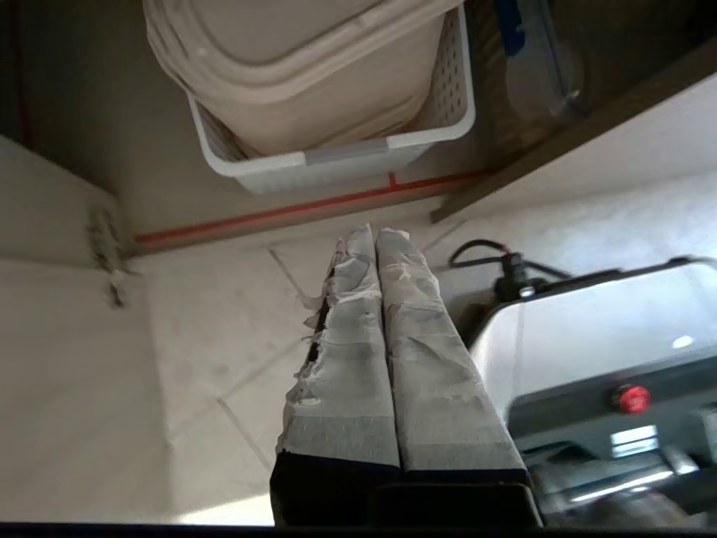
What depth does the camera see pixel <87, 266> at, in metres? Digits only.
0.468

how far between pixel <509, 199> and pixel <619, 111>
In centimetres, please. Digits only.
29.2

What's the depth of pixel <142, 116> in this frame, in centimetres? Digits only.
62.2

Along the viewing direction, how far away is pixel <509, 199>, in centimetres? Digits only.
57.2

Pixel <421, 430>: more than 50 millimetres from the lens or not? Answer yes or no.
Yes

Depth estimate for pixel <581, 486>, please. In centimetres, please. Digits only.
49.6

